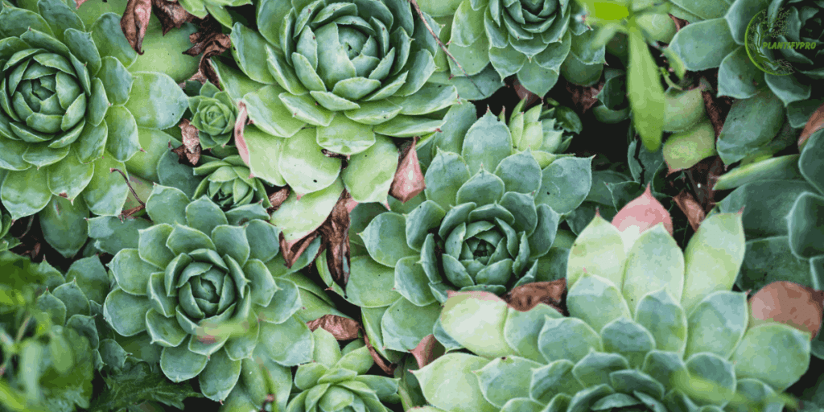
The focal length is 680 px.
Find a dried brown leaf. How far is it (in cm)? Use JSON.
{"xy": [337, 241], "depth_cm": 24.3}
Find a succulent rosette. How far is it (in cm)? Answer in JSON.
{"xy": [459, 234], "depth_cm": 22.7}
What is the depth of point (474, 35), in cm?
24.8
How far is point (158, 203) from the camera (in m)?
0.237
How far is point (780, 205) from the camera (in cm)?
21.5
